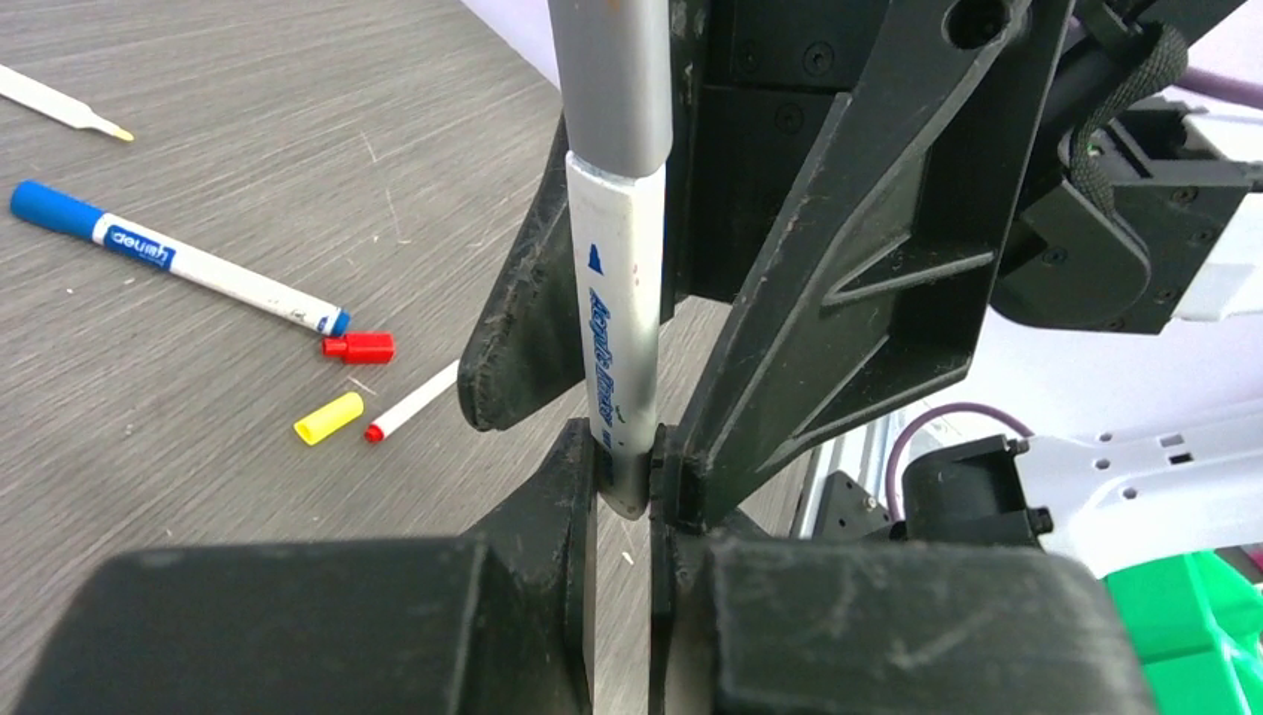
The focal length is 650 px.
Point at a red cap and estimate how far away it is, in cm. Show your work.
Position in the image: (365, 349)
Endpoints: (322, 347), (393, 347)
Size in pixels = 393 - 322 = 71 px
True size ≈ 3.4 cm
Depth = focal length · true size / size in pixels = 650 · 3.4 / 71 = 31.1 cm
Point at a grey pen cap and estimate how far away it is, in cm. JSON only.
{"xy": [611, 33], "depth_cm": 6.5}
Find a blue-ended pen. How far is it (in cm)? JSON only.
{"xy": [40, 204], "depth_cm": 27.7}
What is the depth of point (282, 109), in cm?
39.9
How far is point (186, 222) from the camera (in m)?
0.323
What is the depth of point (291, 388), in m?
0.308
